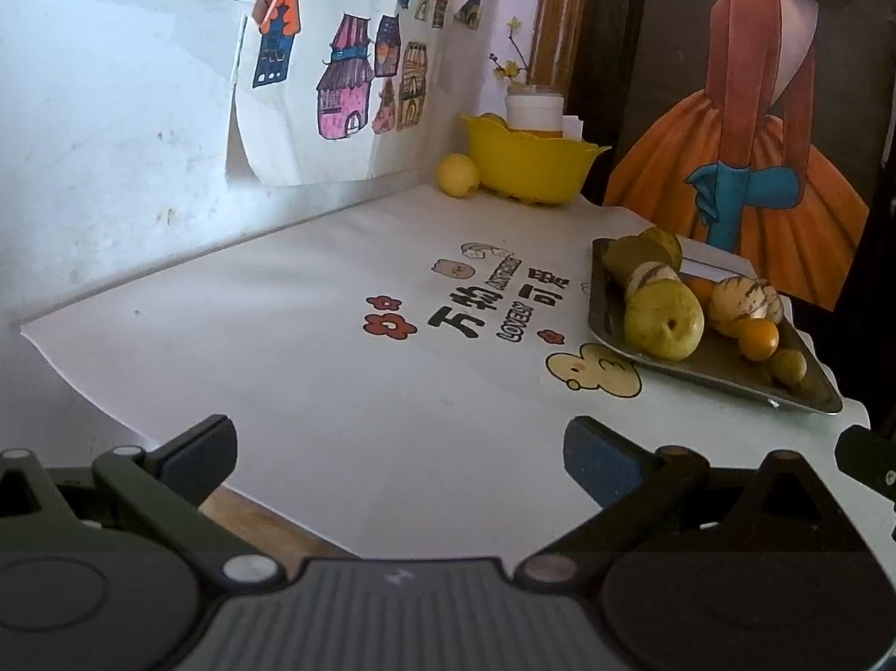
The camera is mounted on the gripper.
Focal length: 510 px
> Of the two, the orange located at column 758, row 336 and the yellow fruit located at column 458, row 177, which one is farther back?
the yellow fruit
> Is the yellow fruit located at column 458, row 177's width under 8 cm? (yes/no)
yes
